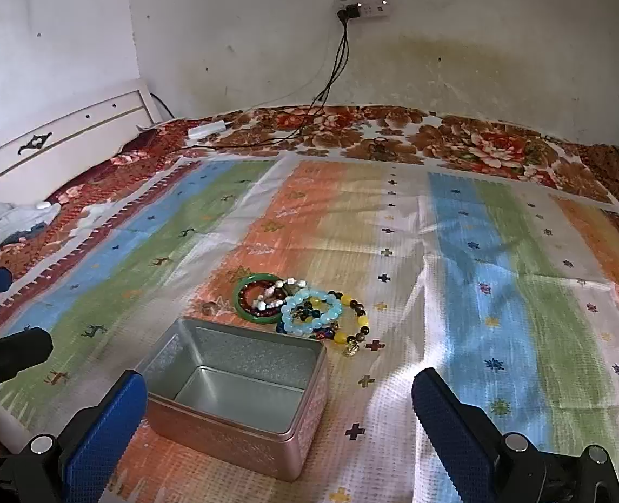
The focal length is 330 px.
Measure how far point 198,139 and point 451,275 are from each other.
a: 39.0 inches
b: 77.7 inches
a
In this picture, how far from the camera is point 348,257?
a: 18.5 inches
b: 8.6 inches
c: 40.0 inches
a
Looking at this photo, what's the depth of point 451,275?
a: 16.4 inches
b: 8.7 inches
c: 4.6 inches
a
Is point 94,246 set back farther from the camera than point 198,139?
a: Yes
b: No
b
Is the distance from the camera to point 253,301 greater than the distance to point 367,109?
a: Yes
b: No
b
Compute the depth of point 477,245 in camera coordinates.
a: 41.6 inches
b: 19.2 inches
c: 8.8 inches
b
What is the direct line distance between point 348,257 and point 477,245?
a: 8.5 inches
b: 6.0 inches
a
